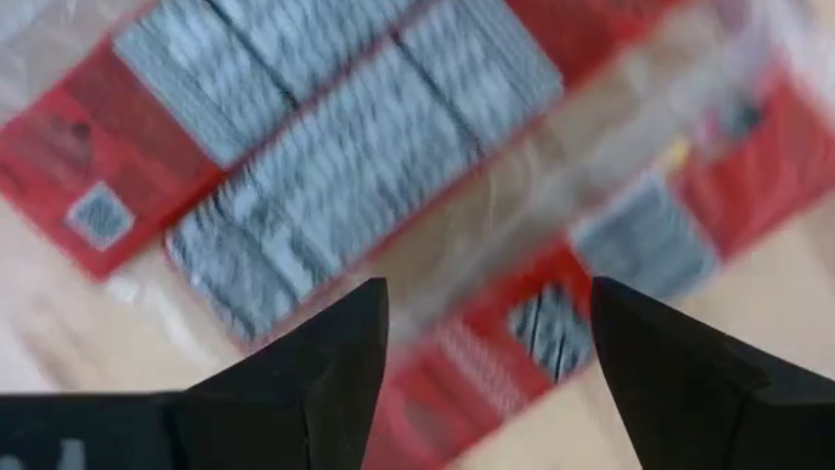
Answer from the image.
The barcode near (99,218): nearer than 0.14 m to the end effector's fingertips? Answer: yes
